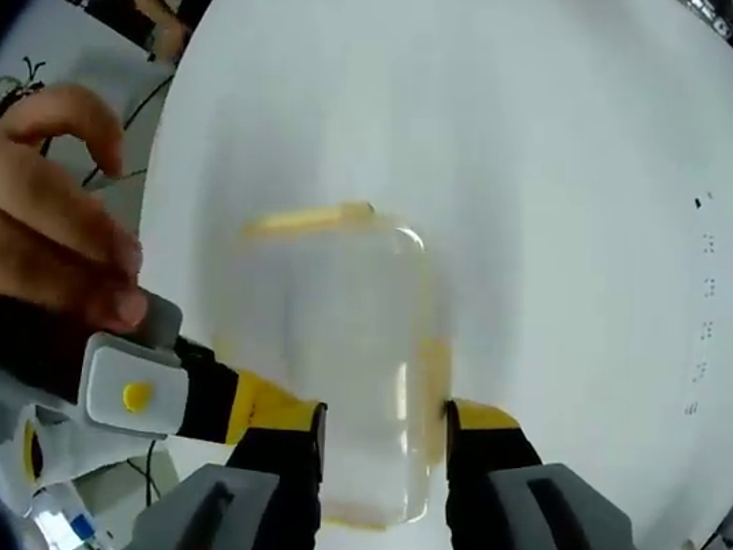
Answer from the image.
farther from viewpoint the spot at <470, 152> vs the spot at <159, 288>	The spot at <159, 288>.
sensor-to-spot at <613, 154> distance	15.3 cm.
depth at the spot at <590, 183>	16.0 cm.
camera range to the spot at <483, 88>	17.7 cm.
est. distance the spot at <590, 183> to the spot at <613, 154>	4.3 cm.
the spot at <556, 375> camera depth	16.6 cm.
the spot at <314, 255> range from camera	20.4 cm.
